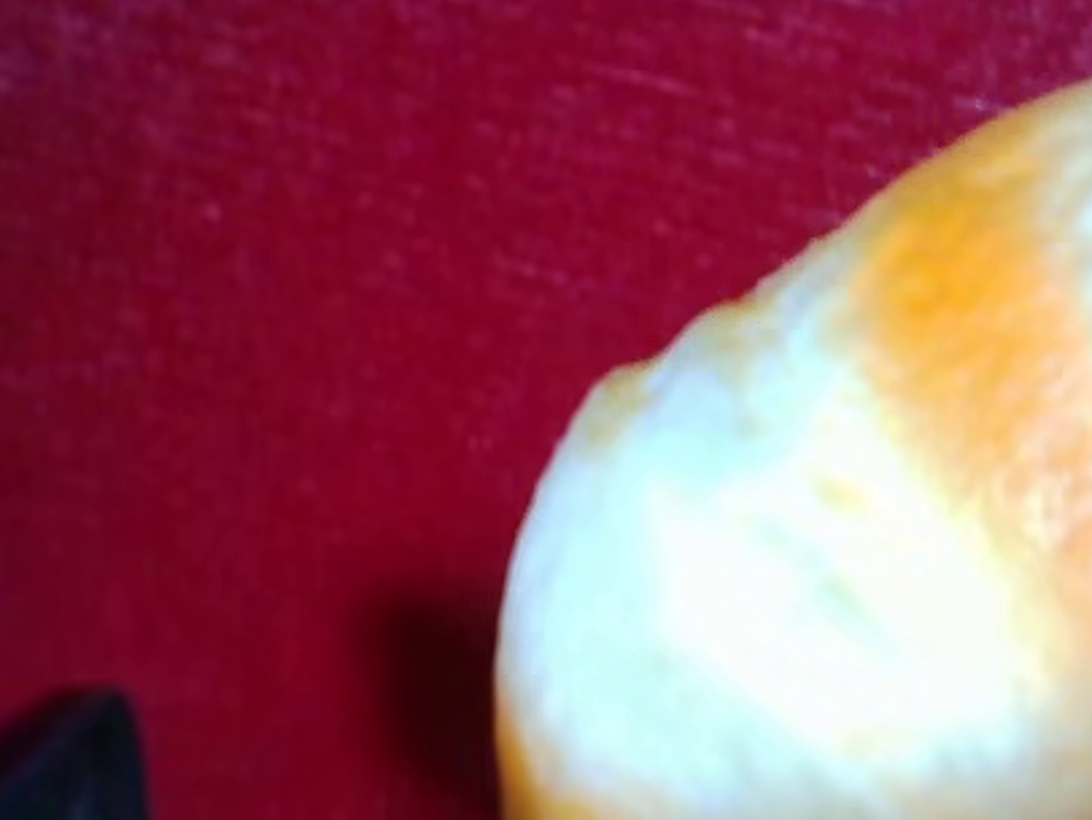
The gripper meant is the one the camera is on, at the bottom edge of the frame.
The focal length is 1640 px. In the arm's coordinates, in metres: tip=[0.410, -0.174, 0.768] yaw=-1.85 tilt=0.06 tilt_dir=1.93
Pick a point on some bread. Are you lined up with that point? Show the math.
Bread: at (977, 613)
Going straight down, the gripper lands at: (757, 782)
Gap right in the image ≈ 0.012 m
Gap up in the image ≈ 0.024 m
Image right, in the arm's axes = (cos(yaw), sin(yaw)) = (cos(-1.85), sin(-1.85)) = (-0.276, -0.961)
Image up, in the arm's axes = (-sin(yaw), cos(yaw)) = (0.961, -0.276)
Move = gap right · image right + gap up · image up = 0.012 · (-0.276, -0.961) + 0.024 · (0.961, -0.276) = (0.020, -0.018) m
Goal = tip + move = (0.410, -0.174) + (0.020, -0.018) = (0.430, -0.192) m
Length of the move = √(0.020² + (-0.018)²) = 0.027 m
Lined up (within 0.02 m)? 0.027 ≥ 0.02, so no
